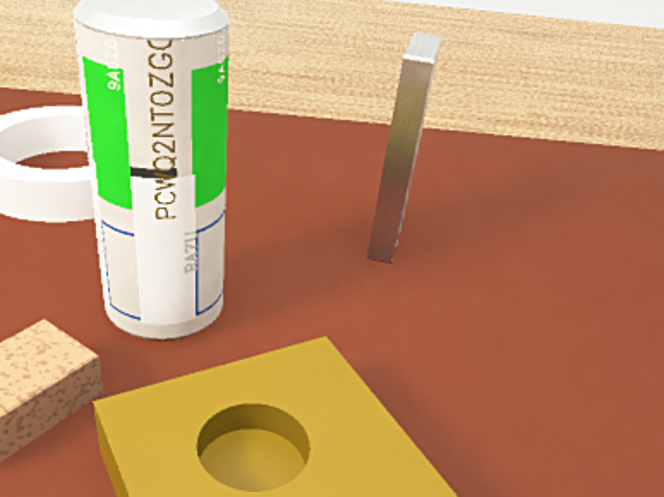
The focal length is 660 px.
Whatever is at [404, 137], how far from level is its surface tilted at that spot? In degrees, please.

90 deg

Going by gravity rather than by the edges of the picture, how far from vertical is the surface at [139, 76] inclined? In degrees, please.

0 deg

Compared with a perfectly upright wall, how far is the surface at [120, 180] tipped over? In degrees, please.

0 deg

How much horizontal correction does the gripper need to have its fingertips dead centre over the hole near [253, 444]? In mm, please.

78 millimetres

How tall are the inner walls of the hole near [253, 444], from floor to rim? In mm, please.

13 millimetres

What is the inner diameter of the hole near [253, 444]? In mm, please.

37 millimetres

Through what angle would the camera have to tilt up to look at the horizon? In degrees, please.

32 deg

